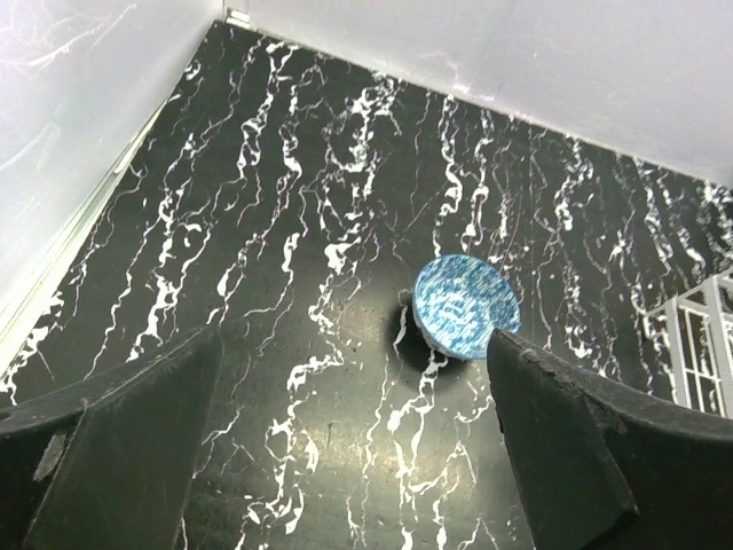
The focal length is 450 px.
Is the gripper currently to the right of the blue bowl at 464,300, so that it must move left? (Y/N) N
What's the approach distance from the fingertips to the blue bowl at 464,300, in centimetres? 23.0
